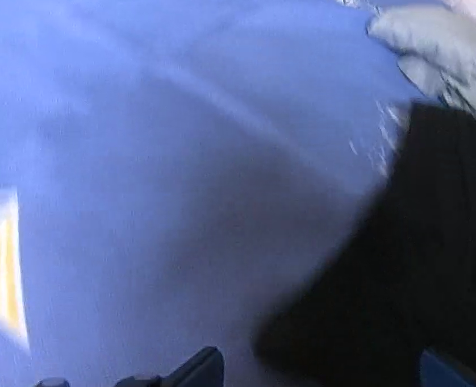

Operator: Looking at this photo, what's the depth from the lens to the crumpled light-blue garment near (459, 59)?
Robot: Roughly 37.2 centimeters
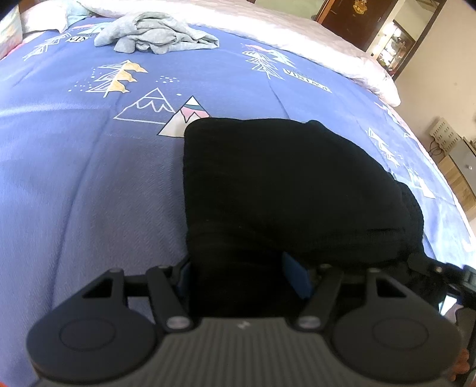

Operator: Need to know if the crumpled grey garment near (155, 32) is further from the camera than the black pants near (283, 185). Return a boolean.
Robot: True
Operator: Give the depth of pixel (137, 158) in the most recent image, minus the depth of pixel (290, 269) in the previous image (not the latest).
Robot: -4.0 centimeters
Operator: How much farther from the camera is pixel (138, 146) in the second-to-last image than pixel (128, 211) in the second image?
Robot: 8.7 centimeters
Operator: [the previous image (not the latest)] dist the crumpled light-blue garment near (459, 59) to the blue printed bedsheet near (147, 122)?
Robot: Roughly 31.1 centimeters
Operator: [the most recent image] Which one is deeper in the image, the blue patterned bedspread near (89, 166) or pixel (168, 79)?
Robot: Pixel (168, 79)
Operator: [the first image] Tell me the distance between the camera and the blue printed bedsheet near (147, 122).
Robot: Roughly 26.4 centimeters
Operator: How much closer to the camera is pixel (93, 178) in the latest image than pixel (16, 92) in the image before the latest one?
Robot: 7.8 centimeters
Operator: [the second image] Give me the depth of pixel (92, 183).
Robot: Roughly 16.1 centimeters
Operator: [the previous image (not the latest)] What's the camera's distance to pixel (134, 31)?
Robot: Roughly 31.2 centimeters
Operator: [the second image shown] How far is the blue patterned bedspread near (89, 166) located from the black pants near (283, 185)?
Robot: Roughly 17.6 centimeters
